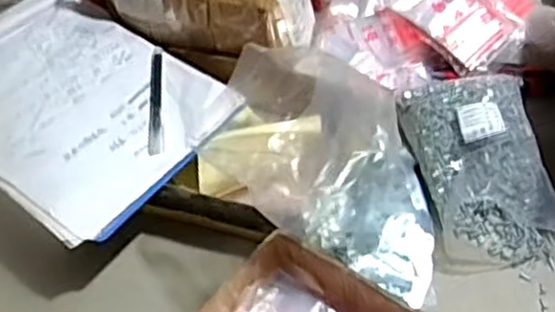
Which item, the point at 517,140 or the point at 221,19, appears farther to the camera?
the point at 221,19

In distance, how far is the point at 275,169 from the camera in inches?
26.20

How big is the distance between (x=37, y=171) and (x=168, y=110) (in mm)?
134

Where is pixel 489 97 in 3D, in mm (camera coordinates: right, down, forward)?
(227, -63, 732)

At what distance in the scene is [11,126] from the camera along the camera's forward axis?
2.485 ft

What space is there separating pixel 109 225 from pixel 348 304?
23.1cm

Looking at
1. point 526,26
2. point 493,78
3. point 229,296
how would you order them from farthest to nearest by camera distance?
point 526,26, point 493,78, point 229,296

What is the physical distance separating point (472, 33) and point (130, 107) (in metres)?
0.399

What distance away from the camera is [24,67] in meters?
0.810

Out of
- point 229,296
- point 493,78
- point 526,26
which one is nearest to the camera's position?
point 229,296

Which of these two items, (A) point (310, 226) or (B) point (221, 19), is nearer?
(A) point (310, 226)

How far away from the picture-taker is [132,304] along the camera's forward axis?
0.737m

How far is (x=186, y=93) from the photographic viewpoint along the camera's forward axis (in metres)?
0.764

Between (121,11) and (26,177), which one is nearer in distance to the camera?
(26,177)

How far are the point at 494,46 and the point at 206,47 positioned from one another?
0.338 metres

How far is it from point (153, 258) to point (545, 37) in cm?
53.0

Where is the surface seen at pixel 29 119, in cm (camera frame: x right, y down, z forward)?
(-24.2, -3.7, 76.3)

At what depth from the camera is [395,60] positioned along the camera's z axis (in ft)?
2.804

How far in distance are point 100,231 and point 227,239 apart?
0.116m

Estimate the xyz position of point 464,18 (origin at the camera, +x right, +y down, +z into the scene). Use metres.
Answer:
(0.226, -0.167, 0.832)

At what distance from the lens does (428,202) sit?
2.370 ft

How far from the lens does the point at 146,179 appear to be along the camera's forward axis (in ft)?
2.318

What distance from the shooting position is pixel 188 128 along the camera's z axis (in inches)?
28.95
